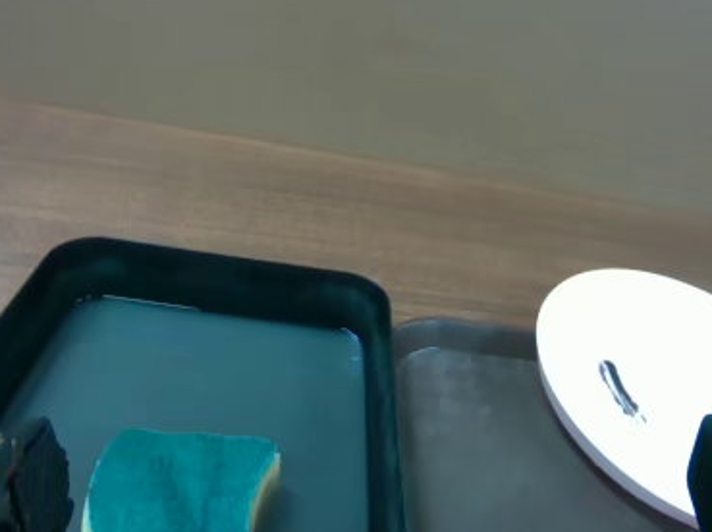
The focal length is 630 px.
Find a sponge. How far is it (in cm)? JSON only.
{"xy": [182, 484], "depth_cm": 23.9}
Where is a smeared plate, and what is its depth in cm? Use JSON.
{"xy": [658, 359], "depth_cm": 39.7}
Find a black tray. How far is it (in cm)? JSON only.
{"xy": [518, 509], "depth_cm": 29.6}
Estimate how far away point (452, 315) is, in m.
0.43
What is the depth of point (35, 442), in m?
0.09
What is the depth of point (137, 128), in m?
0.59
